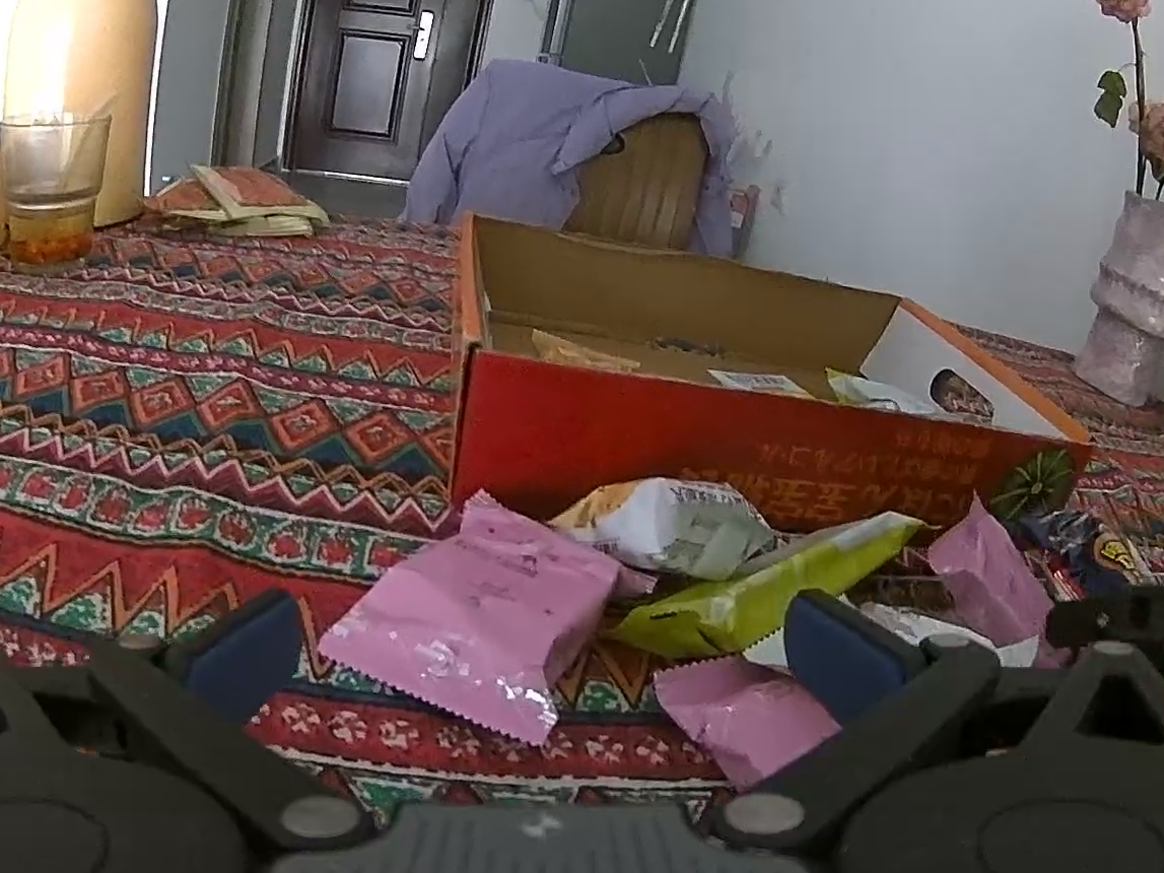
Query: Teleop here, how wide is the cracker packet seen at 690,528 so I can set the jaws in centimeters?
Result: Probably around 3.1 centimeters.
Query: What does the cracker packet seen at 690,528 measure lengthwise in centimeters?
Result: It's about 7.4 centimeters long.
Query: Which is farther out, the box seen at 543,431 or the cracker packet seen at 690,528?
Result: That would be the box.
Query: Along the viewing direction, how far away is the red patterned cloth seen at 177,426 in centimeters?
Result: Depth: 30.7 centimeters.
